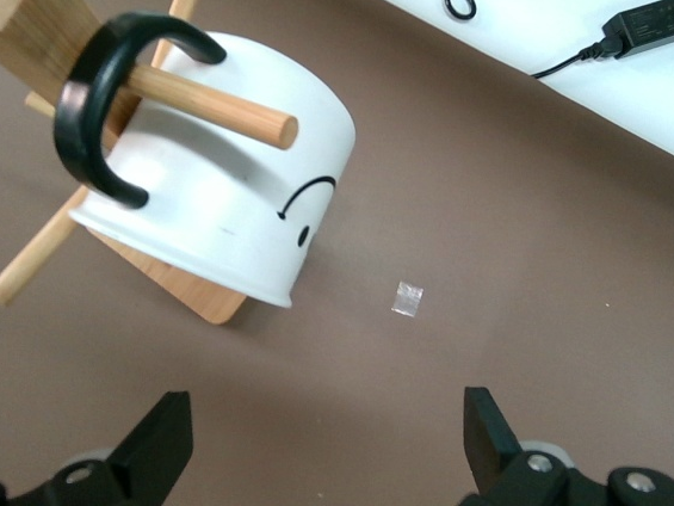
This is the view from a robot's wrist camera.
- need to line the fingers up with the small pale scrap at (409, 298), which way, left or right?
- right
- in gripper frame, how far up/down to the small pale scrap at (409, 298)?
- down 3.6 cm
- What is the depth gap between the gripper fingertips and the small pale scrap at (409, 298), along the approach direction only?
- 28.7 cm
